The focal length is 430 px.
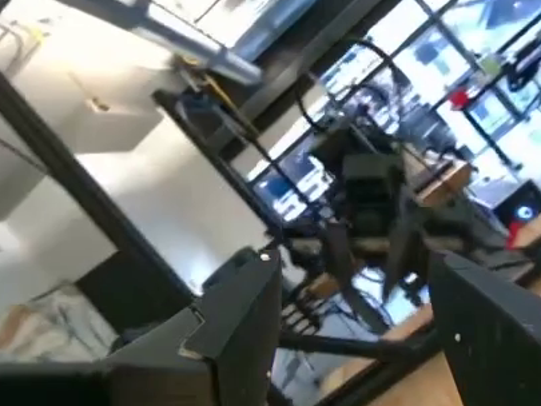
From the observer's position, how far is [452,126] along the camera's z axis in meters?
4.037

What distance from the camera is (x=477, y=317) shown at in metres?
0.077

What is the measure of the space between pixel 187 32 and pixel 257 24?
1.580 meters

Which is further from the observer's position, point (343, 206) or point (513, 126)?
point (513, 126)

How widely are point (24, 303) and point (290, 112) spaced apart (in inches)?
114.98

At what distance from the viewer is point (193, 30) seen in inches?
111.94

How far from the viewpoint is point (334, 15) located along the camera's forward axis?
4392mm

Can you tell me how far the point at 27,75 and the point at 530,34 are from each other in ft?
13.617

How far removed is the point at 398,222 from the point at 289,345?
13.52 inches

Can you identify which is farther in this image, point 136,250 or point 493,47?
point 493,47

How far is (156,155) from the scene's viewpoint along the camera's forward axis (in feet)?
12.402

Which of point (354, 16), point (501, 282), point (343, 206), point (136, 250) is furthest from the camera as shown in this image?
point (354, 16)

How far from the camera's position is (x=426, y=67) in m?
4.201

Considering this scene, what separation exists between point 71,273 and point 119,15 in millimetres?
2038

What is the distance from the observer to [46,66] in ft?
10.124

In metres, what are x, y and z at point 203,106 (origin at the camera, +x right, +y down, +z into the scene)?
(-0.347, -0.516, 2.363)

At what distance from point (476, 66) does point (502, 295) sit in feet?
15.011

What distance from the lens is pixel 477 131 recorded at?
12.960 feet

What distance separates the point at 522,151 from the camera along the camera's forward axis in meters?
3.763

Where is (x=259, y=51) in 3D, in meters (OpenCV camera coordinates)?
(-0.103, -1.619, 4.659)

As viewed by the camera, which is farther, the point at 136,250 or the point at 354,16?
the point at 354,16

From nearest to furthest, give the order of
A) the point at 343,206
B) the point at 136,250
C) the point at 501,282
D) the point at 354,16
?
1. the point at 501,282
2. the point at 343,206
3. the point at 136,250
4. the point at 354,16

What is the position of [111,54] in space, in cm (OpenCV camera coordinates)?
(-127.1, -120.7, 366.0)
